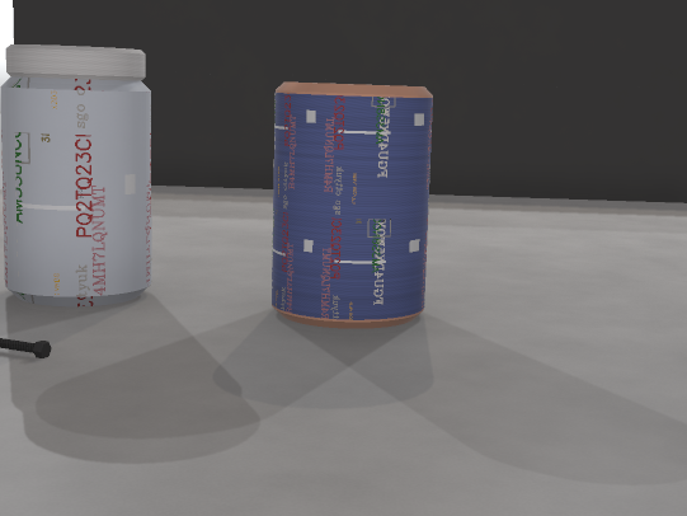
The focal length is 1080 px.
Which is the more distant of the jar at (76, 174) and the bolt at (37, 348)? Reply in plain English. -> The jar is the farther one.
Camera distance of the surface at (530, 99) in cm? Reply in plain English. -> Depth: 109.1 cm.
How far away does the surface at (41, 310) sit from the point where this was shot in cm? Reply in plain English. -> 51.4 cm, roughly.
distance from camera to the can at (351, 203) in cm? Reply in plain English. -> Depth: 48.0 cm.
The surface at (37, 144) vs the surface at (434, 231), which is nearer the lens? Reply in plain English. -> Pretty sure it's the surface at (37, 144).
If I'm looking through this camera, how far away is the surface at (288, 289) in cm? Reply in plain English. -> Depth: 49.9 cm.
